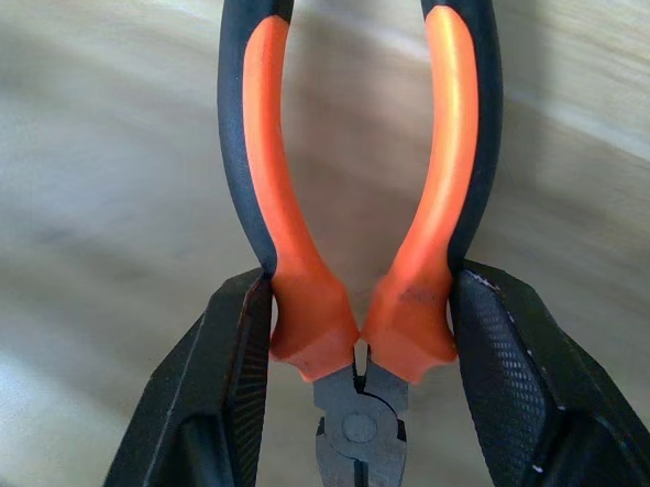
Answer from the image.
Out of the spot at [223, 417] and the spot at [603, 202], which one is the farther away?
The spot at [603, 202].

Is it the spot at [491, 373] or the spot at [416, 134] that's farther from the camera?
The spot at [416, 134].

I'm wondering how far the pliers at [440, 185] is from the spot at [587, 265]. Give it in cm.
About 4.8 cm.

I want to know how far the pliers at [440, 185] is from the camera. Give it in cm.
About 8.4 cm.

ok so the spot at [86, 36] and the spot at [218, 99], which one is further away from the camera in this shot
The spot at [86, 36].

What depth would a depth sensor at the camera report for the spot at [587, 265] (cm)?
About 10.4 cm.

